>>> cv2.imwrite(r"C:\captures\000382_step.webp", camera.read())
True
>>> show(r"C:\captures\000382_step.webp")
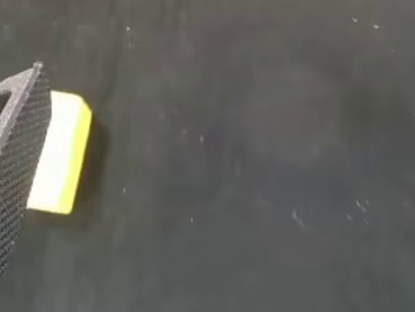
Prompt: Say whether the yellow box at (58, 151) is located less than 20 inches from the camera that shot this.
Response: yes

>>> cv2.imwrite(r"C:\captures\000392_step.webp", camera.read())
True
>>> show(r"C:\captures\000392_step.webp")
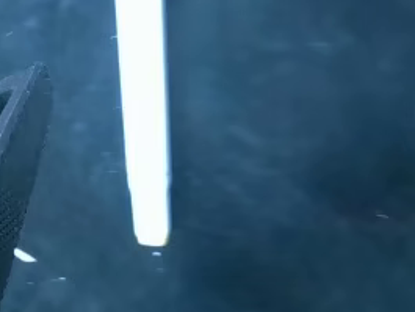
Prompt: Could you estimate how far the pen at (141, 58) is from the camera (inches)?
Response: 8.0 inches

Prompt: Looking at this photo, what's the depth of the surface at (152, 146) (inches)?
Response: 8.6 inches

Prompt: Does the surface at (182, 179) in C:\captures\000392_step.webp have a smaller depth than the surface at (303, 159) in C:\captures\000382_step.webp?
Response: yes

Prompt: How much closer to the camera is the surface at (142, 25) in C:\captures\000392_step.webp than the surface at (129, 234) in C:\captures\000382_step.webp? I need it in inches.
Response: 4.7 inches

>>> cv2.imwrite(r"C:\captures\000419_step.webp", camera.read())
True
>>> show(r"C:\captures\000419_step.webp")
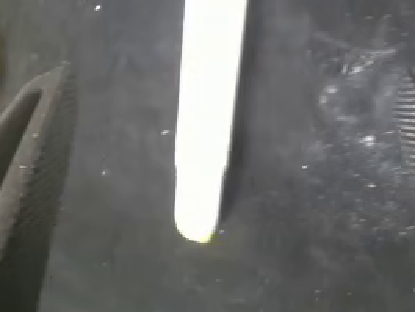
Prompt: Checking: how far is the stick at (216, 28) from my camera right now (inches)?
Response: 5.9 inches

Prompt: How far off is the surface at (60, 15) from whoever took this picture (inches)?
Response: 7.0 inches

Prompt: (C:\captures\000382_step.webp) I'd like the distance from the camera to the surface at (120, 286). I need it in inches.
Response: 12.2 inches

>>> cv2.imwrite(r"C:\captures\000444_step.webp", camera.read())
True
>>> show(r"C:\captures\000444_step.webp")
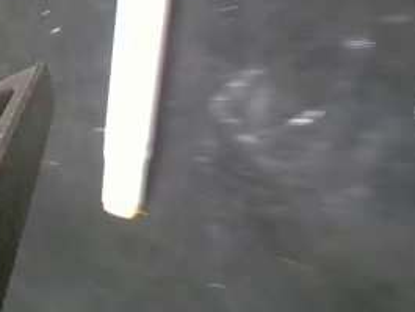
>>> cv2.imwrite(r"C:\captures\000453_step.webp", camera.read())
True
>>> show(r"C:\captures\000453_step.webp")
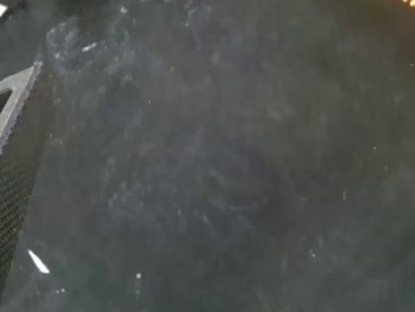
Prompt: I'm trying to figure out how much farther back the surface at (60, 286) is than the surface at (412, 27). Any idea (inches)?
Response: 2.1 inches

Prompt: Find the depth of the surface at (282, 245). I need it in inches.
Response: 11.4 inches

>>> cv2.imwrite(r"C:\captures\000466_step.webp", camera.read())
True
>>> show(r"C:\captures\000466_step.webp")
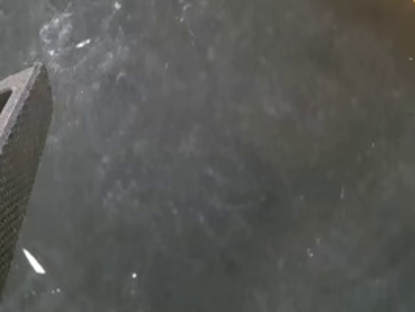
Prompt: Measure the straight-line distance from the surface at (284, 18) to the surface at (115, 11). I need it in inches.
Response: 4.7 inches

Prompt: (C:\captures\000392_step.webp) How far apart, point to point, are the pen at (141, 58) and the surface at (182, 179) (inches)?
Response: 2.4 inches

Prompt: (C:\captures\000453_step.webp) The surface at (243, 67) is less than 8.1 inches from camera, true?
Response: no

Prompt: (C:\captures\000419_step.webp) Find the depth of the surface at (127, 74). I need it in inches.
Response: 7.0 inches

